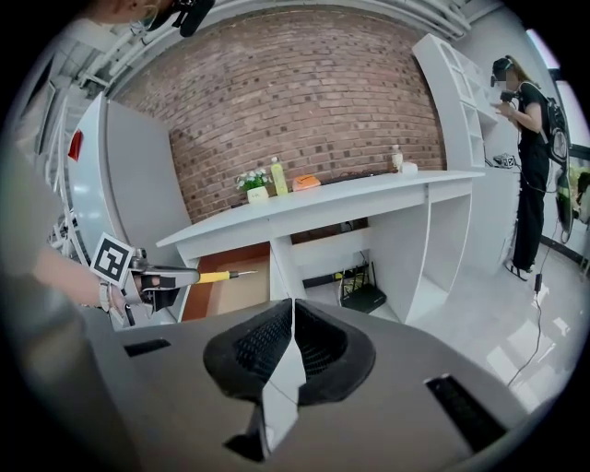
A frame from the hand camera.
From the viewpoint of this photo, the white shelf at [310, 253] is 0.841 m away.
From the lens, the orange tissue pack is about 0.764 m away.
